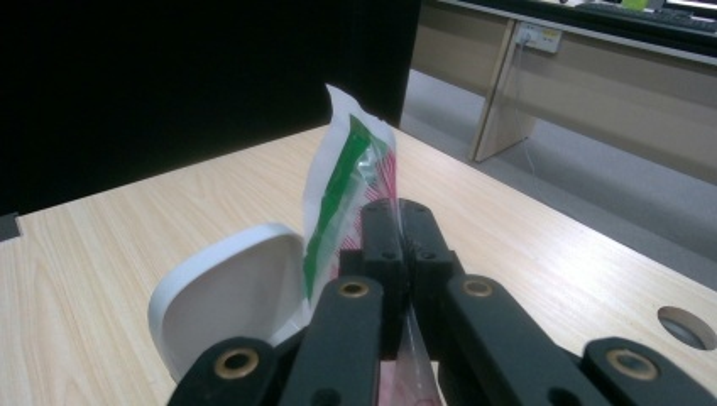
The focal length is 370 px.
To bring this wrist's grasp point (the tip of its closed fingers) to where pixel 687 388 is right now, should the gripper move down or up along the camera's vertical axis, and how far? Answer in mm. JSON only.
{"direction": "down", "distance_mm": 19}

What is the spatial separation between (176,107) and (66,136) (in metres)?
0.20

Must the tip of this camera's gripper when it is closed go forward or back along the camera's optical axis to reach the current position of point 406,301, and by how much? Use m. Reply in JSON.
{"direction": "back", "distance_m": 0.028}

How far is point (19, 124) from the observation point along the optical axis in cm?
59.1

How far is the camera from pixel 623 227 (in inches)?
65.82

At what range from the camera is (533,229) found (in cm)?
46.9

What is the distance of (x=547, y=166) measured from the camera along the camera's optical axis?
2.05 meters

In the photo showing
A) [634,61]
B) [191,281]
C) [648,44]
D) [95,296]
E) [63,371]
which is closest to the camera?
[191,281]

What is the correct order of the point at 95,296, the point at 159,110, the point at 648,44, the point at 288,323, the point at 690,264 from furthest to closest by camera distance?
the point at 690,264
the point at 648,44
the point at 159,110
the point at 95,296
the point at 288,323

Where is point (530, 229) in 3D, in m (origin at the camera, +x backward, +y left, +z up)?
(-0.468, -0.220, -0.033)

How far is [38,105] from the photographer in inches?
23.40

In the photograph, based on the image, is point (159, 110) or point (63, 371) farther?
point (159, 110)

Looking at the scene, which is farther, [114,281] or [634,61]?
[634,61]

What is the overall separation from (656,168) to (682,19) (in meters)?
1.11

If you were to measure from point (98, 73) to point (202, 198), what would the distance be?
1.250ft

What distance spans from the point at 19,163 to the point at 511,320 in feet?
2.67

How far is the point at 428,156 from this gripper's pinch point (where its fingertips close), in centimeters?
50.3

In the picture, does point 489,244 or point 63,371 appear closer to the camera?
point 63,371

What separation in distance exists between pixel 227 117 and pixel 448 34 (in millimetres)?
1352

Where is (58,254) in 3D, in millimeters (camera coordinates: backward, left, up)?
(-366, 300, -52)

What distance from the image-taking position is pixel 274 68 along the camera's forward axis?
0.90 m

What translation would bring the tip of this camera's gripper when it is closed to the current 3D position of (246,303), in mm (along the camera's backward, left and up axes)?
(-56, 60, -39)

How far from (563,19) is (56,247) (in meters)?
1.64

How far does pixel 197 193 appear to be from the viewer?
464 mm

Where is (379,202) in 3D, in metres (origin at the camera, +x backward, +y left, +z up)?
(-0.125, -0.007, 0.000)

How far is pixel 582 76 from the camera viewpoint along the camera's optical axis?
149.2 centimetres

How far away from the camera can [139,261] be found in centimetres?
36.8
